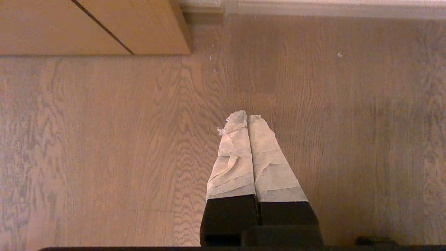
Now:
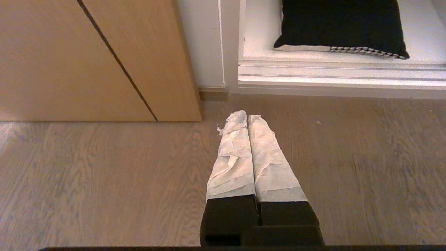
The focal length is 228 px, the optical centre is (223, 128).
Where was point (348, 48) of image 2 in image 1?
out of view
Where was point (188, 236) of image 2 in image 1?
[182, 189]
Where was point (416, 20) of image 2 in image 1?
out of view
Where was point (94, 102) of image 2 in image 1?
[39, 33]
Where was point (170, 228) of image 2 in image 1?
[162, 181]
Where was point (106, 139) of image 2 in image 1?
[72, 79]
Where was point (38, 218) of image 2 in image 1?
[15, 172]
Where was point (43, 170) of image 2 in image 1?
[4, 119]
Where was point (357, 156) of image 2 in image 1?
[379, 99]
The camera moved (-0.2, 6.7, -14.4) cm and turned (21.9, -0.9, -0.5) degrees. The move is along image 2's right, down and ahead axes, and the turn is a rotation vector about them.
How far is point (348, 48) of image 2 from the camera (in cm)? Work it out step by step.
In image 1: out of view, so can't triangulate
Depth by eye ≈ 73.8 cm
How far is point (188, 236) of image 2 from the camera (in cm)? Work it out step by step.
In image 1: (182, 189)
Lens distortion: small
Without the rotation = (182, 189) rotated by (-21.9, 0.9, 0.5) degrees = (177, 298)
Shift in y = 298 − 236 = 62 px
Pixels from centre = 298 − 128 = 170 px
Depth = (focal length × move down − pixels from centre × move ahead) / shift = (228 × 6.7 − 170 × (-14.4)) / 62 = (1527.6 − (-2448)) / 62 = 3975.6 / 62 = 64.1 cm
